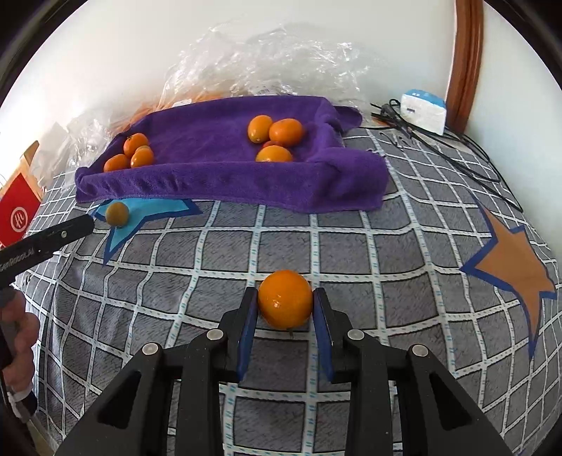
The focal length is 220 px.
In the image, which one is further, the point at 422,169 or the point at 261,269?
the point at 422,169

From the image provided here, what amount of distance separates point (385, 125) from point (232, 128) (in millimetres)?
243

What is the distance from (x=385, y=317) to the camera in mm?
119

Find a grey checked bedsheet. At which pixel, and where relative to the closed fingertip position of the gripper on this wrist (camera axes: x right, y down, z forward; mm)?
(288, 242), offset (1, -34, 27)

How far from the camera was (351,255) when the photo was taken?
148 millimetres

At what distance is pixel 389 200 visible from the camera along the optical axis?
17.6 centimetres

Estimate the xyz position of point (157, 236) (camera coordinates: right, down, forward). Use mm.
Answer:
(-112, -2, 167)

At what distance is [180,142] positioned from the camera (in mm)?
269

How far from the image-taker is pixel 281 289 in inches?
4.22

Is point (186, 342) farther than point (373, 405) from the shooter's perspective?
Yes

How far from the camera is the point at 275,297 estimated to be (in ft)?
0.345

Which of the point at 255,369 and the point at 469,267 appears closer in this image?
the point at 255,369

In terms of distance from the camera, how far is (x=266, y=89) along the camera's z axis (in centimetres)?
30.9

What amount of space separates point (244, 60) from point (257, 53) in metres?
0.030

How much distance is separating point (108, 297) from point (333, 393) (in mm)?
180

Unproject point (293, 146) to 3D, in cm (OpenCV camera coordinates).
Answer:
(0.9, -10.3, 22.6)

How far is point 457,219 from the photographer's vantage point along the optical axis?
6.33 inches

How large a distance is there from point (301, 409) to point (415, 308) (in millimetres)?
92
